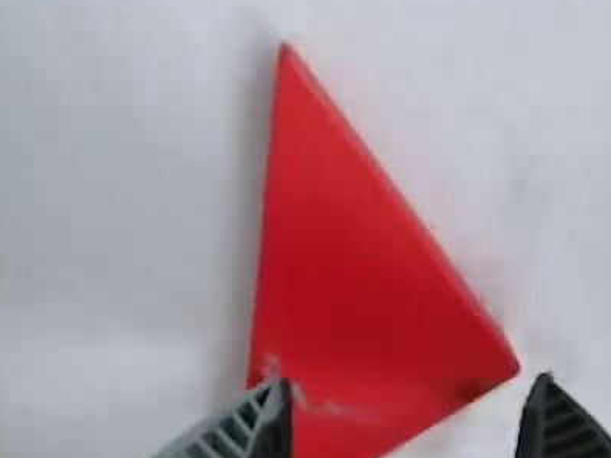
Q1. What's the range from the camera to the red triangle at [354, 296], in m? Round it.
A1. 0.12 m

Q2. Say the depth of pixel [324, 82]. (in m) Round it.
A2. 0.12 m

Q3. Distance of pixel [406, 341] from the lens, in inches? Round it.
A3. 5 in

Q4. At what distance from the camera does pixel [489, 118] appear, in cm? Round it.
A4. 12 cm

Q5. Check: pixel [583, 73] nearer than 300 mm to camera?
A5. yes

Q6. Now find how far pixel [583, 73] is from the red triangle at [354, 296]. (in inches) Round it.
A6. 2 in

